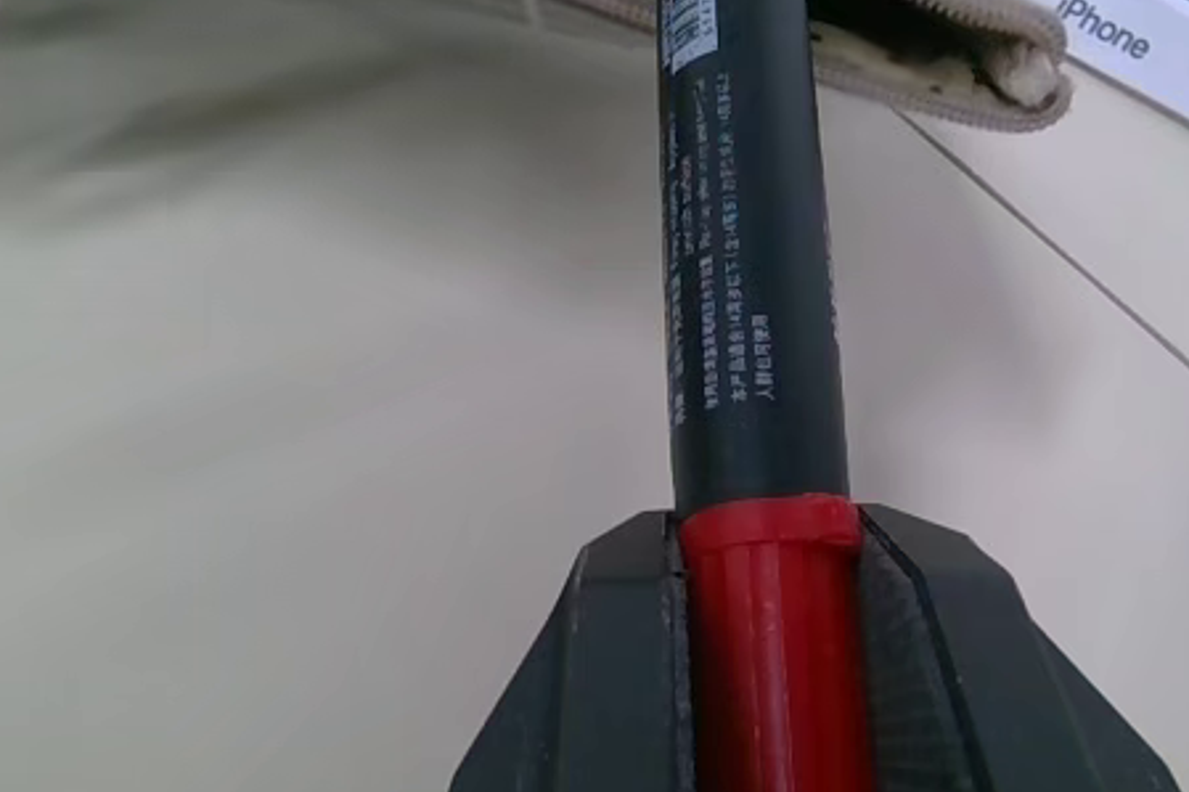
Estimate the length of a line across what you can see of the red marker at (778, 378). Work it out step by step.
Physical span: about 1.5 cm
Endpoints: (670, 386), (837, 374)
Span in pixels = sqrt((837 - 670)^2 + (386 - 374)^2) = 167 px
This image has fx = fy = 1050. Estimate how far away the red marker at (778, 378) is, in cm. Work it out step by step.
Distance from the camera = focal length * physical span / span in pixels = 1050 * 1.5 / 167 = 9.4 cm
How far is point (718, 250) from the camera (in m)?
0.100
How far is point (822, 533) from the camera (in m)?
0.087
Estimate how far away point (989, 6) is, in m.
0.139
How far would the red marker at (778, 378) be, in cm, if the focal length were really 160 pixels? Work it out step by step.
Distance from the camera = focal length * physical span / span in pixels = 160 * 1.5 / 167 = 1.4 cm
